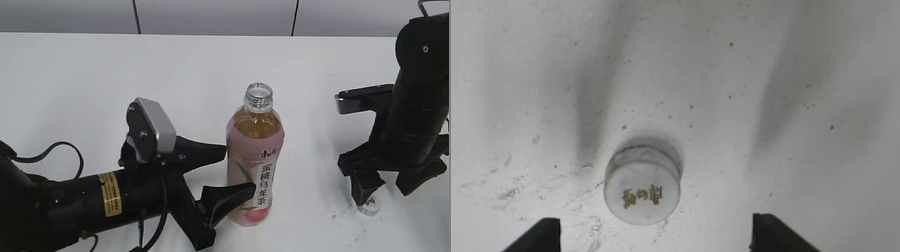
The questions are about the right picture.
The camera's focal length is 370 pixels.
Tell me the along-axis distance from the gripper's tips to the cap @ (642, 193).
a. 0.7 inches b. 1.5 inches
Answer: a
